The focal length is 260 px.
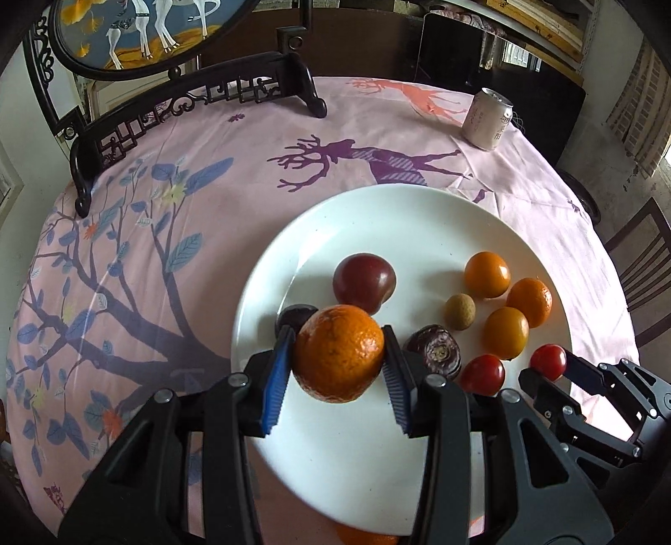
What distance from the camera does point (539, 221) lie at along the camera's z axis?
24.4 centimetres

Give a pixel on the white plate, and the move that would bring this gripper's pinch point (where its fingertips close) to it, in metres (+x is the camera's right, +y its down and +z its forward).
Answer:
[378, 218], offset (0.034, -0.073, 0.073)

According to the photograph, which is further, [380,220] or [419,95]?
[419,95]

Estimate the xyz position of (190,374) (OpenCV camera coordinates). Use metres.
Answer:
(-0.102, 0.076, 0.148)

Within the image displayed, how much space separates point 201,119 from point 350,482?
0.467 m

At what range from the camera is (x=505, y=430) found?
4.9 centimetres

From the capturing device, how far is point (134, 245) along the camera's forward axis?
0.199 meters

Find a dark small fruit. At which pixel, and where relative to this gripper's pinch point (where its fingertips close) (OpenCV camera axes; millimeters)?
[296,317], offset (-22, -6, 13)

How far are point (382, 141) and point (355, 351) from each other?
280mm

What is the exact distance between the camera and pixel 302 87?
1.019 ft

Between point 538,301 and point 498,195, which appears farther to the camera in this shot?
point 498,195

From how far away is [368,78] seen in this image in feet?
1.404

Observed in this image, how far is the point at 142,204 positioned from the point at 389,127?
1.088 feet

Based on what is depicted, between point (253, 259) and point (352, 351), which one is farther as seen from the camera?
point (253, 259)

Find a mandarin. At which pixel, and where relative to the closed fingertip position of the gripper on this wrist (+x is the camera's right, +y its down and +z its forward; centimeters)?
(339, 352), offset (0.2, -0.2, -3.6)

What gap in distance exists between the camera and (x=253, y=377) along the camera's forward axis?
78 millimetres

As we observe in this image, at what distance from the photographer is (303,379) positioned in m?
0.100

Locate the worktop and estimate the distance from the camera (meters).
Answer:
(235, 176), 0.242 meters

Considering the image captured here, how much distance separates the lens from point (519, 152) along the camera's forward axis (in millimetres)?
330

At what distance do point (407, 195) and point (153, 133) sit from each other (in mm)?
395

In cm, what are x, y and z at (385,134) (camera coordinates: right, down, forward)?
(6.6, -17.4, 30.6)
